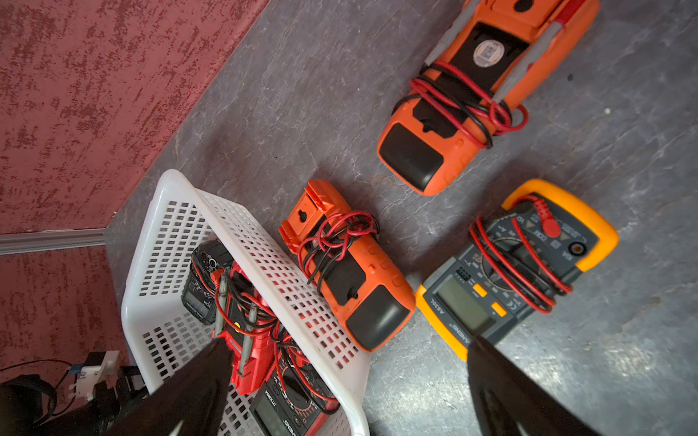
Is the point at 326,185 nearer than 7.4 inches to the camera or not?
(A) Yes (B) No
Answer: (B) No
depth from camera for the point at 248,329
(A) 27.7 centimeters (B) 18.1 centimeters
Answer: (A) 27.7 centimeters
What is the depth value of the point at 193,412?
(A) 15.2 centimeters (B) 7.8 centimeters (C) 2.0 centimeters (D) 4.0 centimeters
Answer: (B) 7.8 centimeters
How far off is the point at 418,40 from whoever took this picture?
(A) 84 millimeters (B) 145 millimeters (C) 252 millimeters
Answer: (C) 252 millimeters
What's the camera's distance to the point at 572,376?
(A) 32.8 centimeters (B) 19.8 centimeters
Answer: (B) 19.8 centimeters
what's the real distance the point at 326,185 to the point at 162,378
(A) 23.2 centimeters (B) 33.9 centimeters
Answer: (B) 33.9 centimeters
